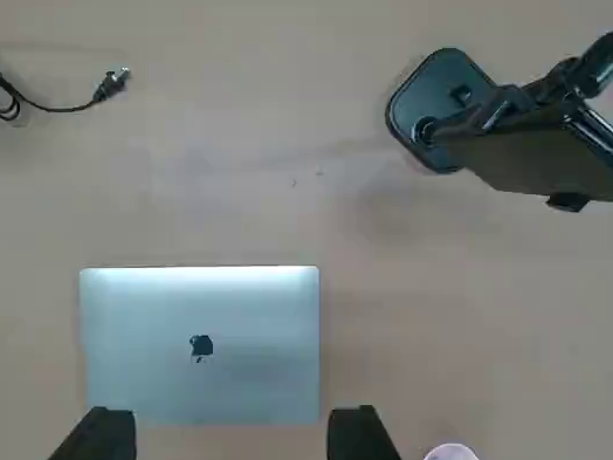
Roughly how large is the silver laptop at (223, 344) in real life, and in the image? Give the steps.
Real size ≈ 30.7 cm
Opposite edges: (83, 344), (318, 344)
Apparent size = 318 − 83 = 235 px
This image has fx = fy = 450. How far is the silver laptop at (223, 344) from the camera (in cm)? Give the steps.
Depth = focal length × real size / apparent size = 450 × 30.7 / 235 = 58.8 cm
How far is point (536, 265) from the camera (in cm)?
59.1
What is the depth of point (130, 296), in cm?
57.9
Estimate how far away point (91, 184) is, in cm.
56.7
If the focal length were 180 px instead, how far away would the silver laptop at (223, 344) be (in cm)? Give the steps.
Depth = focal length × real size / apparent size = 180 × 30.7 / 235 = 23.5 cm
